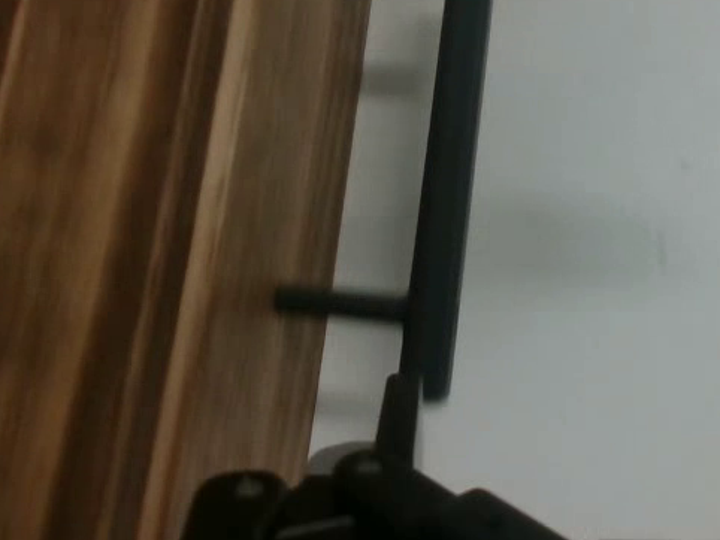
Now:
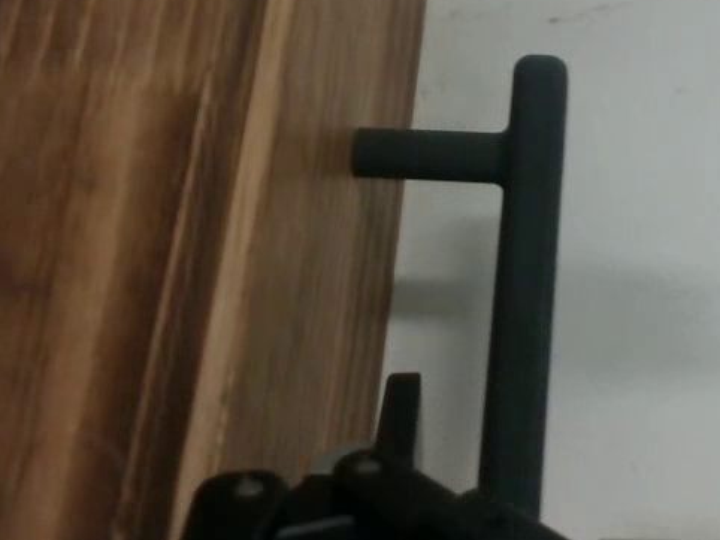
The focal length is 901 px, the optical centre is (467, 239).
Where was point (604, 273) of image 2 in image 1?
[532, 59]
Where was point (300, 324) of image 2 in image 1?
[293, 42]
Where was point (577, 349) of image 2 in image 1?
[508, 118]
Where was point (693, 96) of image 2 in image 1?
out of view
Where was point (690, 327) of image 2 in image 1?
[598, 99]
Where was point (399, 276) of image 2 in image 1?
[365, 62]
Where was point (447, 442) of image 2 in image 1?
[402, 190]
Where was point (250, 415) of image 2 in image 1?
[260, 83]
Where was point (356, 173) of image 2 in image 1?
out of view
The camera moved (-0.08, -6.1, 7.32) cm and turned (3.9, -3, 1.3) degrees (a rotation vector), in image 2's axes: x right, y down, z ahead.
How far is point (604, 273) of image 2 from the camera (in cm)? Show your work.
Match in image 1: (532, 59)
Lens distortion: small
With the camera's turn undone = (532, 59) rotated by (-3.9, 3, -1.3) degrees = (575, 119)
Shift in y = 119 - 273 = -154 px
Pixels from centre = 119 - 239 = -120 px
Depth = (focal length × move down - pixels from centre × move ahead) / shift = (901 × (-6.1) - (-120) × 7.32) / (-154) = (-5496.1 - (-878.4)) / (-154) = -4617.7 / (-154) = 30.0 cm
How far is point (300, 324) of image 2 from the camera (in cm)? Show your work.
Match in image 1: (293, 42)
Lens distortion: small
With the camera's turn undone = (293, 42) rotated by (-3.9, 3, -1.3) degrees = (340, 110)
Shift in y = 110 - 324 = -214 px
Pixels from centre = 110 - 239 = -129 px
Depth = (focal length × move down - pixels from centre × move ahead) / shift = (901 × (-6.1) - (-129) × 7.32) / (-214) = (-5496.1 - (-944.28)) / (-214) = -4551.82 / (-214) = 21.3 cm
